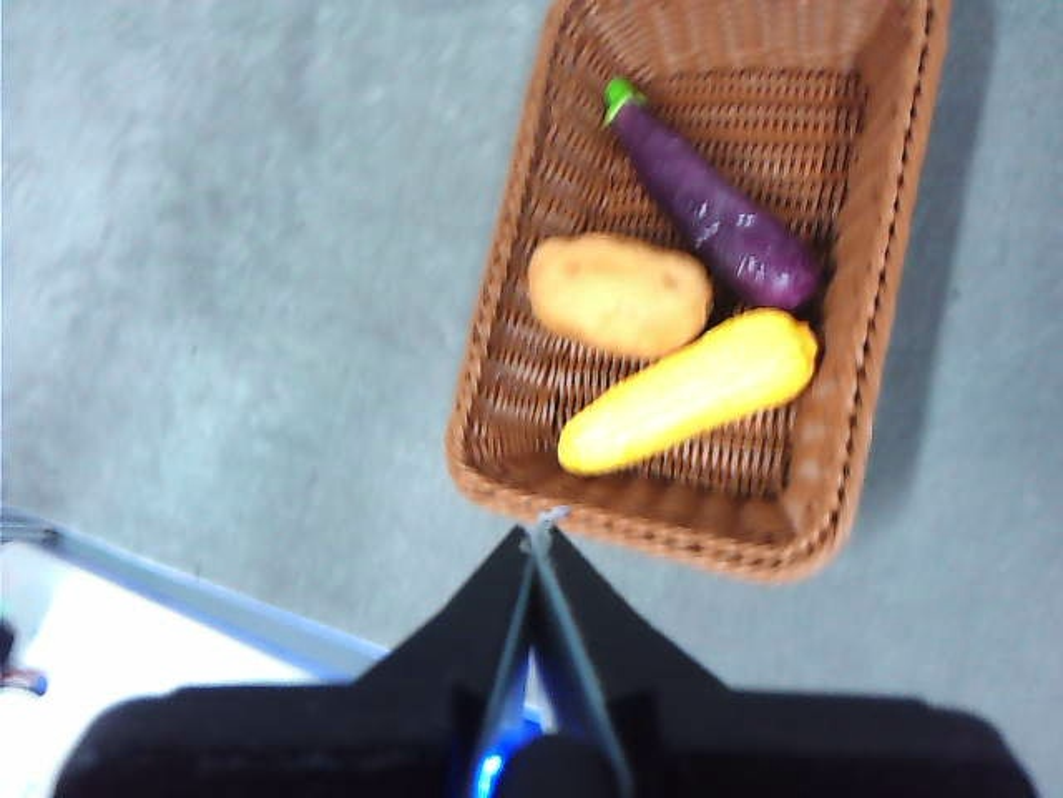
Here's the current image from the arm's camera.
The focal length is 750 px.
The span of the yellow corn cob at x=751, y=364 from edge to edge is 39mm.
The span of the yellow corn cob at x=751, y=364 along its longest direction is 129mm.
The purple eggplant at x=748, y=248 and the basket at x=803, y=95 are 112mm apart.
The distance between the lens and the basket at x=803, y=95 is 398mm.
